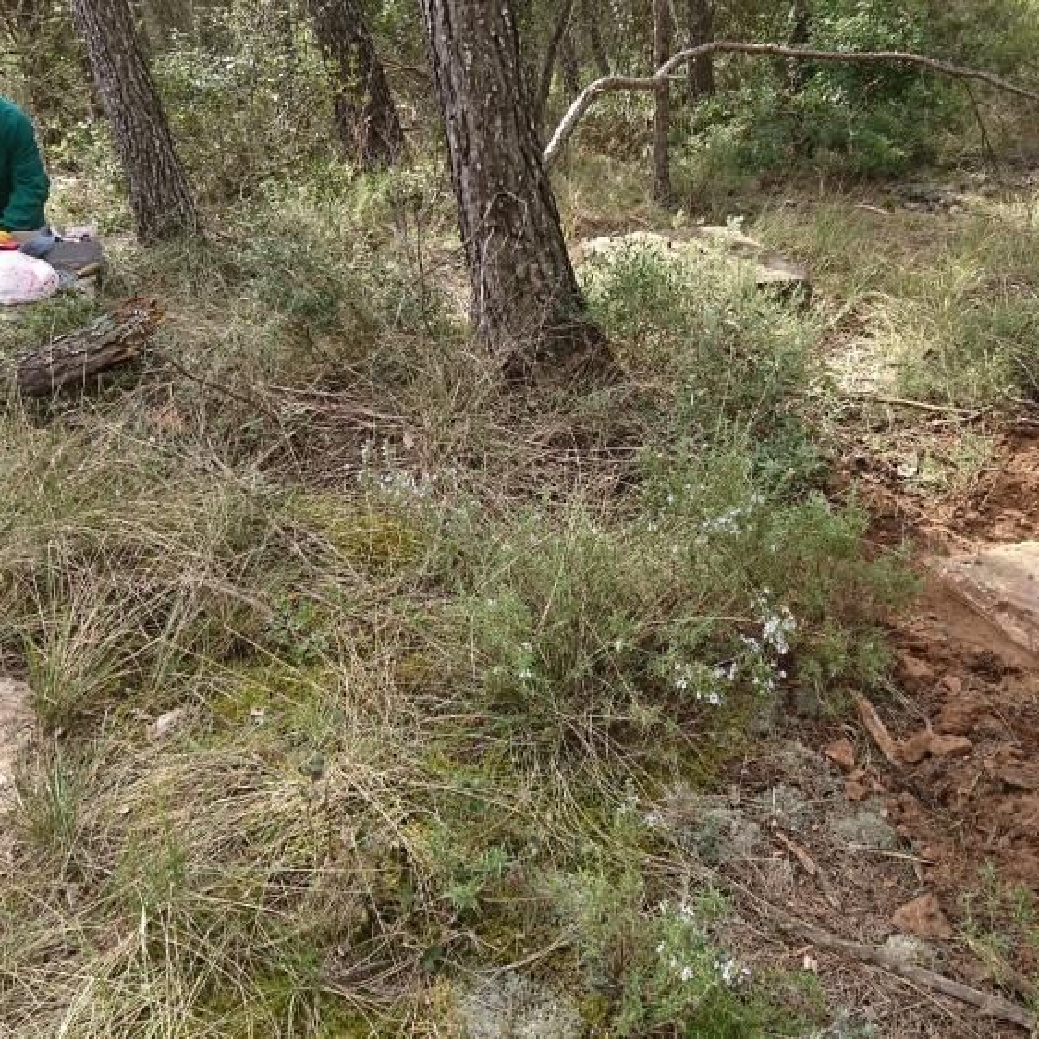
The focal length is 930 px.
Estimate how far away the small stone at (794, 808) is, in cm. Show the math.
Opposite edges: (761, 792), (816, 824)
Actual size ≈ 16.1 cm
Apparent size = sqrt((816 - 761)^2 + (824 - 792)^2) = 64 px
Distance from the camera = focal length * actual size / apparent size = 930 * 16.1 / 64 = 234.0 cm
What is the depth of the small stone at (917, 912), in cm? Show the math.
Opposite edges: (891, 923), (949, 923)
Actual size ≈ 13.2 cm
Apparent size = 949 - 891 = 58 px
Distance from the camera = focal length * actual size / apparent size = 930 * 13.2 / 58 = 211.7 cm
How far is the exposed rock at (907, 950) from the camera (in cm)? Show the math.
Opposite edges: (879, 945), (936, 959)
Actual size ≈ 12.6 cm
Apparent size = sqrt((936 - 879)^2 + (959 - 945)^2) = 59 px
Distance from the camera = focal length * actual size / apparent size = 930 * 12.6 / 59 = 198.6 cm
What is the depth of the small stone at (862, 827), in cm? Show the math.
Opposite edges: (826, 827), (895, 827)
Actual size ≈ 17.1 cm
Apparent size = 895 - 826 = 69 px
Distance from the camera = focal length * actual size / apparent size = 930 * 17.1 / 69 = 230.5 cm
